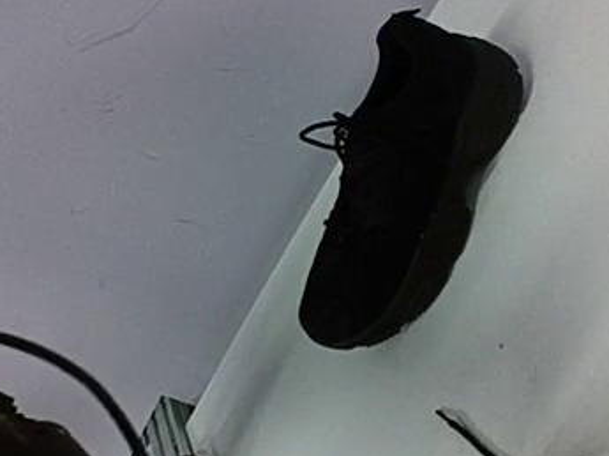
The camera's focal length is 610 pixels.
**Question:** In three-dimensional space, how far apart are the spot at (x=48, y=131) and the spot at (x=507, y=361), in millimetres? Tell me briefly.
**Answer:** About 487 millimeters, straight-line.

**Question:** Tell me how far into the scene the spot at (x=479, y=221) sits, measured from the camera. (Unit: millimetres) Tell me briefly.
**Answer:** It's 451 millimeters away.

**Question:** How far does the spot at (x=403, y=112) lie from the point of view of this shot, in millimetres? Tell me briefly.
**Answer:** I'd say 441 millimeters.

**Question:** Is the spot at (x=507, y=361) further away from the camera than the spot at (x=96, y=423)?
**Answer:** no

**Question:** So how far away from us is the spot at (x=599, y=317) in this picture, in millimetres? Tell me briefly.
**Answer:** Close to 329 millimeters.

